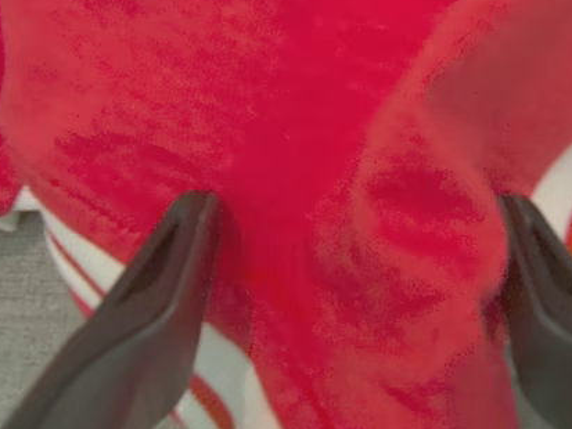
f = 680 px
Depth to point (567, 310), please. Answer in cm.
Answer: 7.9 cm.
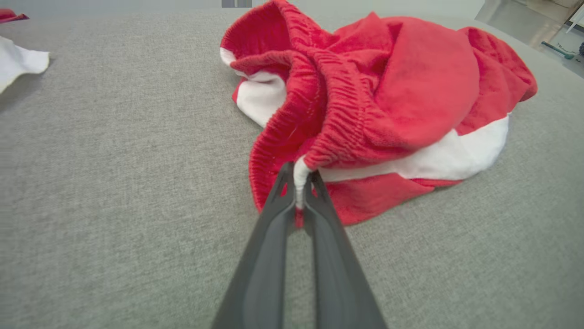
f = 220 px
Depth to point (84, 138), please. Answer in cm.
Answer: 13.0 cm.
